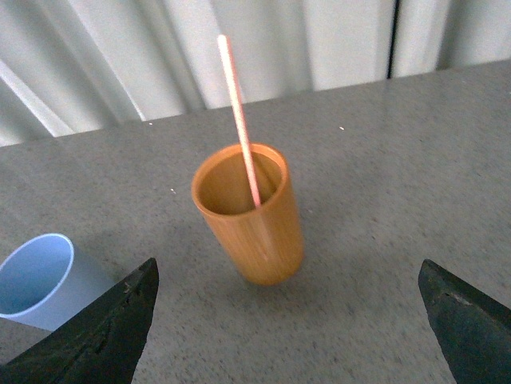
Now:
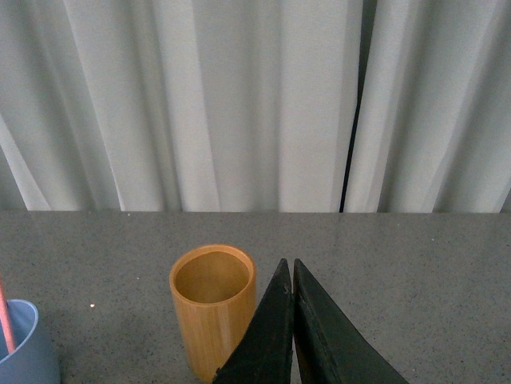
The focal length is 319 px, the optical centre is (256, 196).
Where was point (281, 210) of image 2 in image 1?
[316, 88]
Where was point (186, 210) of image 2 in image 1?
[209, 107]
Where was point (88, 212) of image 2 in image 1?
[110, 128]
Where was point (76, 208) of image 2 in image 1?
[98, 126]
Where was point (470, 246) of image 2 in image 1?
out of view
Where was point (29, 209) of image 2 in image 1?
[54, 135]
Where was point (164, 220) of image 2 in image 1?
[188, 123]
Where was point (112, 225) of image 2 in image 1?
[137, 138]
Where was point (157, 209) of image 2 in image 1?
[179, 112]
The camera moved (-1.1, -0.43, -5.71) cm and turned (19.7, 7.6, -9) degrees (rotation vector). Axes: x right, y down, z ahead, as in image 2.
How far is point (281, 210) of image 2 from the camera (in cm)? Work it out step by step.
Same point in image 1: (316, 88)
Lens distortion: small
Corrected for the turn = (316, 88) rotated by (-19.7, -7.6, 9) degrees = (278, 209)
Parallax in x = 278 - 281 = -3 px, too small to triangulate
Depth ~ 63.3 cm
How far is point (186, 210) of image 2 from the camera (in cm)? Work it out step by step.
Same point in image 1: (209, 107)
Lens distortion: small
Corrected for the turn = (209, 107) rotated by (-19.7, -7.6, 9) degrees = (173, 208)
Parallax in x = 173 - 186 = -13 px
Pixels from centre = 173 - 256 = -83 px
Depth = (focal length * move right - pixels from centre * move ahead) / parallax = (319 * (-1.1) - (-83) * (-5.71)) / (-13) = (-350.9 - 473.93) / (-13) = -824.83 / (-13) = 63.4 cm
